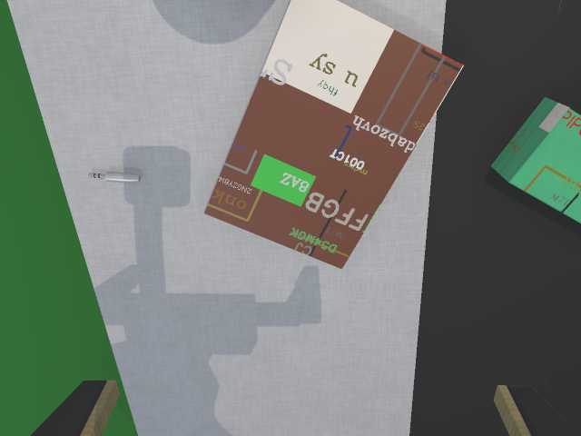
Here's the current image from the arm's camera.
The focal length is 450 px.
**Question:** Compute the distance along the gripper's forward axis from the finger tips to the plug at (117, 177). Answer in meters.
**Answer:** about 0.226 m

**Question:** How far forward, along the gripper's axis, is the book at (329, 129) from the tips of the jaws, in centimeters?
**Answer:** about 22.4 cm

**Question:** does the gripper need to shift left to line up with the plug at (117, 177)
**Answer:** yes

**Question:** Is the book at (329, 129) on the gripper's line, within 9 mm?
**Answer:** no

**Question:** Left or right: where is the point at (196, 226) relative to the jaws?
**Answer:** left

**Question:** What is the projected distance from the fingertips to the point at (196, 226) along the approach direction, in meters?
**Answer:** about 0.233 m

